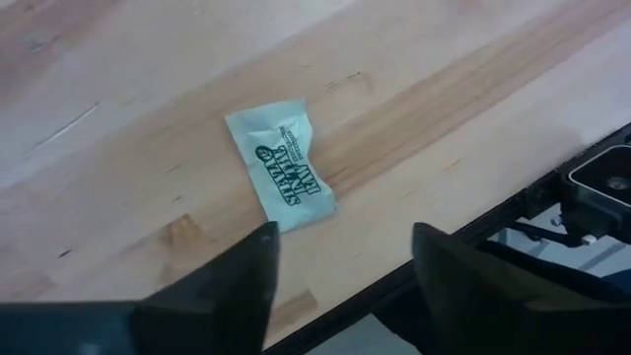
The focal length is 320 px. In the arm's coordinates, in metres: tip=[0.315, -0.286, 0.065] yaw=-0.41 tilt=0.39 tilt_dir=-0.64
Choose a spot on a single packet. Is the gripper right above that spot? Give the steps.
Single packet: at (283, 168)
Going straight down, the gripper lands at: (304, 183)
Error right in the image: about -0.009 m
Error up in the image: about 0.009 m
Image right, in the arm's axes = (cos(yaw), sin(yaw)) = (cos(-0.41), sin(-0.41)) = (0.917, -0.399)
Image up, in the arm's axes = (-sin(yaw), cos(yaw)) = (0.399, 0.917)
Move = error right * image right + error up * image up = -0.009 * (0.917, -0.399) + 0.009 * (0.399, 0.917) = (-0.005, 0.012) m
Target = tip + move = (0.315, -0.286) + (-0.005, 0.012) = (0.310, -0.274) m
Length of the move = sqrt((-0.005)^2 + 0.012^2) = 0.013 m
Lined up (within 0.02 m)? 0.013 < 0.02, so yes
